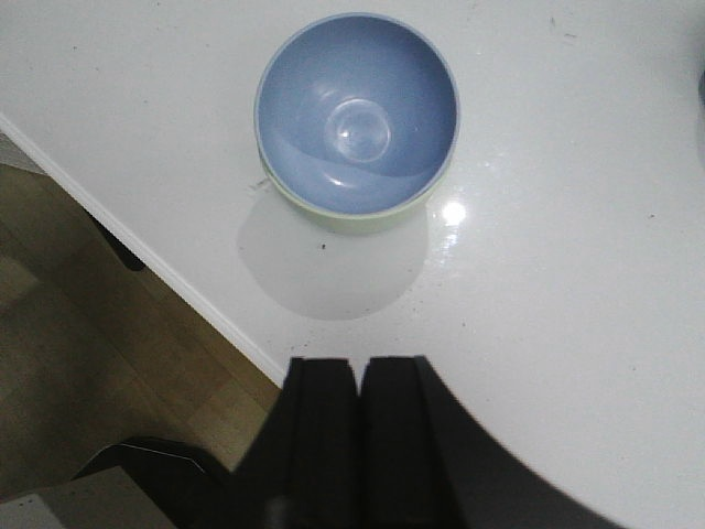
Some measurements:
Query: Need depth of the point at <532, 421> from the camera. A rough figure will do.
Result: Roughly 0.34 m from the viewpoint.
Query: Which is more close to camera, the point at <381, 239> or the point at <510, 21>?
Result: It looks like the point at <381, 239> is nearer.
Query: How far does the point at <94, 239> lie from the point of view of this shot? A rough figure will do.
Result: Approximately 1.21 m.
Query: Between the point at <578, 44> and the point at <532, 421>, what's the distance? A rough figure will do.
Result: Somewhere around 0.33 m.
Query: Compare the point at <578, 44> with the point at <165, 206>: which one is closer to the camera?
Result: The point at <165, 206> is the nearer one.
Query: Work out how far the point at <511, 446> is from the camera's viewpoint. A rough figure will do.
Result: About 0.33 m.
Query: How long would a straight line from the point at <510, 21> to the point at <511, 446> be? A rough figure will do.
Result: About 0.37 m apart.
